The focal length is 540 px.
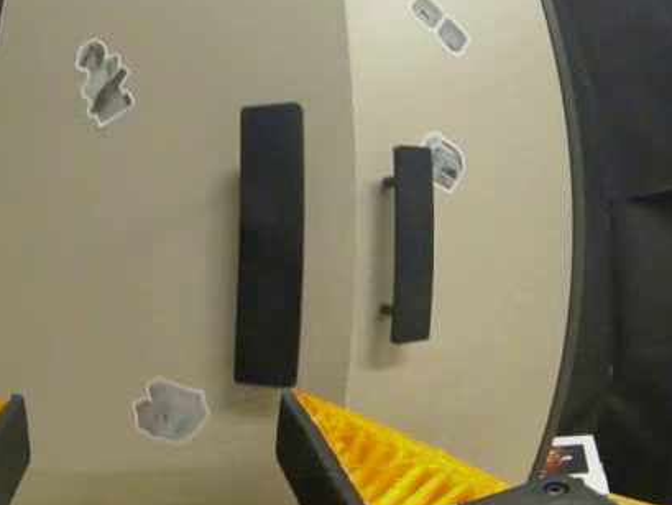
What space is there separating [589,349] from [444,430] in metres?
0.975

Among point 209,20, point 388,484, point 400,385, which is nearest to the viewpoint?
point 388,484

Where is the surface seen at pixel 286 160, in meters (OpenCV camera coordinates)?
(-0.024, -0.052, 0.259)

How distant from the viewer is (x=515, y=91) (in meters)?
0.401

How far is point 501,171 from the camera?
0.392 meters

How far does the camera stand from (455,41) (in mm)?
371

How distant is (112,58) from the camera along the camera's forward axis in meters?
0.269

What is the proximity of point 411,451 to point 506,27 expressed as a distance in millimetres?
404

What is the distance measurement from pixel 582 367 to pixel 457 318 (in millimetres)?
1010

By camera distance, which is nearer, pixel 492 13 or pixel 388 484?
pixel 388 484

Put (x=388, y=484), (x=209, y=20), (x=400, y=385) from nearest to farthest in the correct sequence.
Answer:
(x=388, y=484)
(x=209, y=20)
(x=400, y=385)

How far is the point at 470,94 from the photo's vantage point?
376 mm

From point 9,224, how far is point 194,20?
18.1 centimetres

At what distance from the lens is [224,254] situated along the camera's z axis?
27.0 centimetres

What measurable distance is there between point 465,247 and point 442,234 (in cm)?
2.6

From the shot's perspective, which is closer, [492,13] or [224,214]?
[224,214]

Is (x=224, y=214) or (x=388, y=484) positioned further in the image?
(x=224, y=214)

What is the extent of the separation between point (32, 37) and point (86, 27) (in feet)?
0.135

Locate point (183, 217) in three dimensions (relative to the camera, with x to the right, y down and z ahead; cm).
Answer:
(-8.1, -2.0, 27.0)

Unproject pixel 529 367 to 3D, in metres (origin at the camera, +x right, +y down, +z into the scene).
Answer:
(0.174, 0.116, 0.430)

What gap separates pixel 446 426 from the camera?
15.29 inches

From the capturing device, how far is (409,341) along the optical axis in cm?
32.5

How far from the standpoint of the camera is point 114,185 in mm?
271
